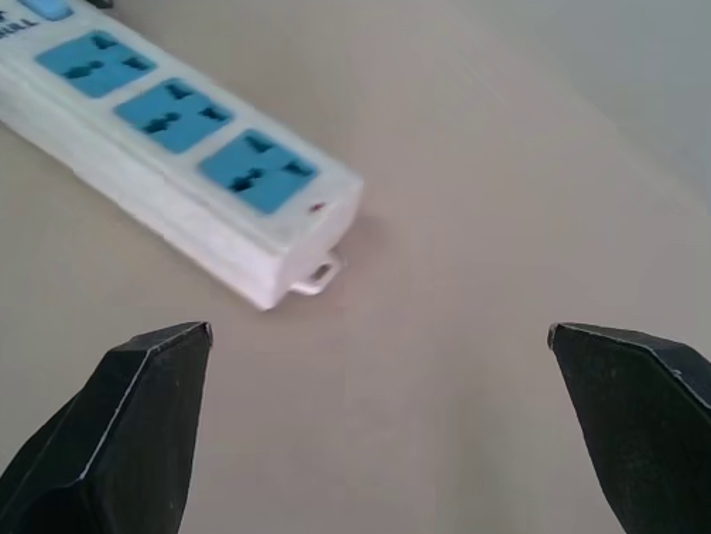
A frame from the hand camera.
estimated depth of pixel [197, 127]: 22 cm.
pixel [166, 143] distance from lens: 21 cm.
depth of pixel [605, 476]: 8 cm.
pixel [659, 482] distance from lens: 7 cm.
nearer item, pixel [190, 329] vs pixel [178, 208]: Pixel [190, 329].
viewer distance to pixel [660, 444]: 7 cm.
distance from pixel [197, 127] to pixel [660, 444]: 20 cm.
